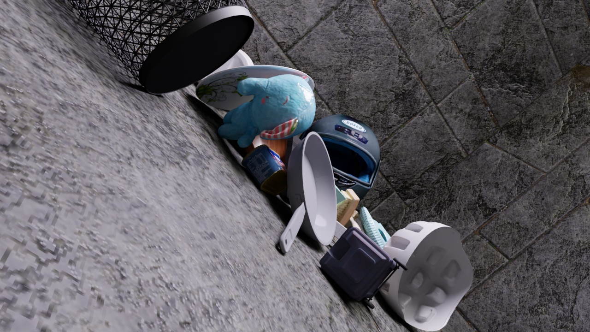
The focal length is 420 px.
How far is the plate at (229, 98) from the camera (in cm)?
82.6
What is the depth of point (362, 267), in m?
0.639
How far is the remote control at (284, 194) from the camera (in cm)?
85.1
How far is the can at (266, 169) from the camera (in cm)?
72.9
